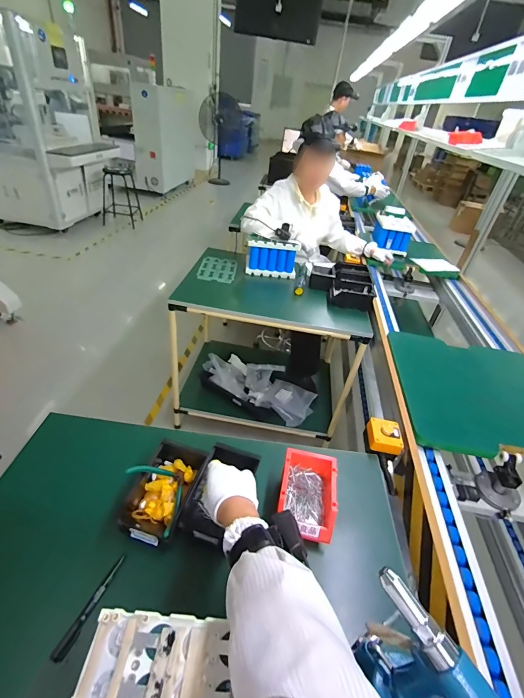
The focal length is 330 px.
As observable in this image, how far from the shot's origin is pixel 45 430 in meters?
0.763

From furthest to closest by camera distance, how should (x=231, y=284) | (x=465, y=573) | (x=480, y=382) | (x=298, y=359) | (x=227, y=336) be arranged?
(x=227, y=336) → (x=298, y=359) → (x=231, y=284) → (x=480, y=382) → (x=465, y=573)

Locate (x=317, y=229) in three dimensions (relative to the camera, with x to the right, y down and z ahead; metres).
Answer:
(0.318, -0.690, 1.913)

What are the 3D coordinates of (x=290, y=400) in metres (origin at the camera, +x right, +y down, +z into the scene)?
(0.157, 0.278, 1.802)

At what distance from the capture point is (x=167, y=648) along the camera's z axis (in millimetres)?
383

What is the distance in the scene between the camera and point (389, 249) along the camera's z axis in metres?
2.105

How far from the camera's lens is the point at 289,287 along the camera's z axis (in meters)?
1.667

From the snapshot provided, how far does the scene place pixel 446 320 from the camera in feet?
7.522

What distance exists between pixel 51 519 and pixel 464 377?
1.460 meters

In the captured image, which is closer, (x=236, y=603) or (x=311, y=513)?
(x=236, y=603)

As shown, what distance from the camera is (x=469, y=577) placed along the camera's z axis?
0.624 meters

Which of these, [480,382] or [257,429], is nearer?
[480,382]

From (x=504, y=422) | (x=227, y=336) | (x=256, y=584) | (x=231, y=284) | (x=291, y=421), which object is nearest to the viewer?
(x=256, y=584)

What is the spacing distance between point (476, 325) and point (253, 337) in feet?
5.084

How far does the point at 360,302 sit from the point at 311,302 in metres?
0.235

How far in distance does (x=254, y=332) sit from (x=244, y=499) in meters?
2.167

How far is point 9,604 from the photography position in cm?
60.2

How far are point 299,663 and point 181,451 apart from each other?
1.612ft

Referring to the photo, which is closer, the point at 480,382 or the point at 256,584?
the point at 256,584

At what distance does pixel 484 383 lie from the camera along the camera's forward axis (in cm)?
129.6

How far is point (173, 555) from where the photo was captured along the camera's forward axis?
597 millimetres

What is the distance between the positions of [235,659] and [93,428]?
0.631m

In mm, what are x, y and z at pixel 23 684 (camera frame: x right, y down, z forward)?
(-354, 499, 493)
